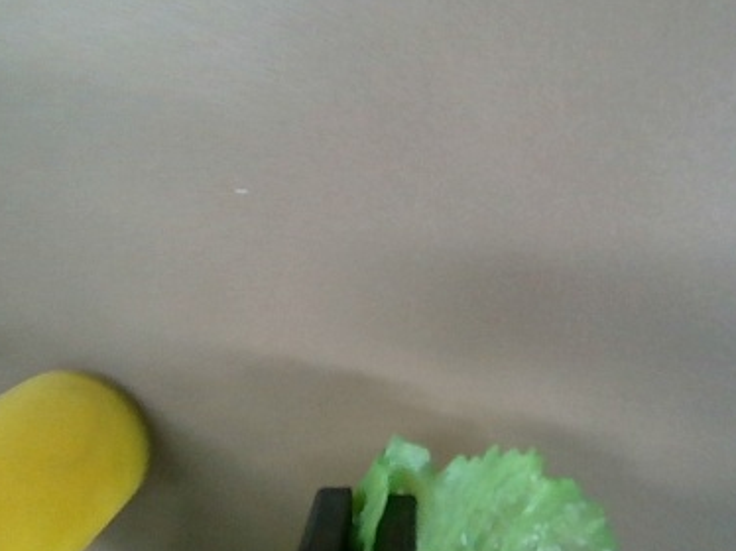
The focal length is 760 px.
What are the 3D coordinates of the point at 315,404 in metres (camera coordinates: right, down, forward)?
(-0.015, 0.037, 0.220)

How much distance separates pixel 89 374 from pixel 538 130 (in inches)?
5.67

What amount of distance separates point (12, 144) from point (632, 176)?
0.554 ft

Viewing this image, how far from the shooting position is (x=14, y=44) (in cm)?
20.9

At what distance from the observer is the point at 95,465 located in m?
0.202

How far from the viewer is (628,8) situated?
19.1cm

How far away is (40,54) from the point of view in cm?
20.9

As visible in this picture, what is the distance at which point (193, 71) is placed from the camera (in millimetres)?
205

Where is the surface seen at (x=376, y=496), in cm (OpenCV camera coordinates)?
(0.2, 4.9, 17.0)

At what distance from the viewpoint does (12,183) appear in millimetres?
216

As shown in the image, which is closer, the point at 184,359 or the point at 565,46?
the point at 565,46

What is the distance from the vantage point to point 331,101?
20.3cm

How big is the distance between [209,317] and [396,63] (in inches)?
3.43

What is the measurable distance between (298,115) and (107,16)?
57mm

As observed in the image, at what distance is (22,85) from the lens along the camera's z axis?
0.692 feet

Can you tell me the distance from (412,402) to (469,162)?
6.9cm

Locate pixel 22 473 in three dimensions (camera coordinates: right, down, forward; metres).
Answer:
(-0.079, 0.046, 0.181)

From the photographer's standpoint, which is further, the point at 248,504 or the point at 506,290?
the point at 248,504

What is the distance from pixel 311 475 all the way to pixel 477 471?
0.211 feet

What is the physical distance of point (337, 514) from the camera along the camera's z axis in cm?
15.0

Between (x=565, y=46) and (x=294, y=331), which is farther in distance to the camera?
(x=294, y=331)
